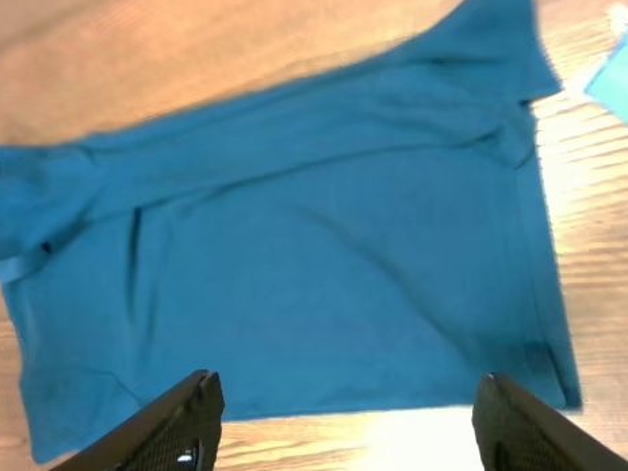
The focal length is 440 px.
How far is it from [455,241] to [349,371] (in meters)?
0.162

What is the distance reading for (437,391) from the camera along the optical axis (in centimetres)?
39.2

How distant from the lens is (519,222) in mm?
359

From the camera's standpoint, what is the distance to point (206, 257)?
0.498 meters

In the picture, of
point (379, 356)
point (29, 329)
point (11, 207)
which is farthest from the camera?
point (29, 329)

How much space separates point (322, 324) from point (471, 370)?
14.7cm

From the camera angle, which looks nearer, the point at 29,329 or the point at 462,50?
the point at 462,50

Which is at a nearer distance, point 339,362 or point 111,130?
point 339,362

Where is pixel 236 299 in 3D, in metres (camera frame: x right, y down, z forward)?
(-0.083, 0.069, 0.482)

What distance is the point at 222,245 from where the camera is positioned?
0.487m

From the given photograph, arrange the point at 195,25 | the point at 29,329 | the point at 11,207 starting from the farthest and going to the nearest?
the point at 29,329, the point at 11,207, the point at 195,25

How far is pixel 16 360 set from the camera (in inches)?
25.21

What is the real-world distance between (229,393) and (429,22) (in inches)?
16.76

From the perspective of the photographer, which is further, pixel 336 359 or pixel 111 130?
pixel 111 130

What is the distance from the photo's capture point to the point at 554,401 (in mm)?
350

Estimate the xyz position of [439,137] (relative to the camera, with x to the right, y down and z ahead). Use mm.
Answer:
(112, -87, 381)

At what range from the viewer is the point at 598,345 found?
0.337 metres

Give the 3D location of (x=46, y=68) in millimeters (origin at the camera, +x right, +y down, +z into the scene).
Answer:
(-348, -219, 596)

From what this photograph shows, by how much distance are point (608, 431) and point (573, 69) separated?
29.4 centimetres

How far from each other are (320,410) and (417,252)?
189 mm

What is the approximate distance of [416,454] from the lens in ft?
1.325

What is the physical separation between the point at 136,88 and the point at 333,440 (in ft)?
1.487

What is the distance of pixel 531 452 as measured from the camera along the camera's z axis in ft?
0.219
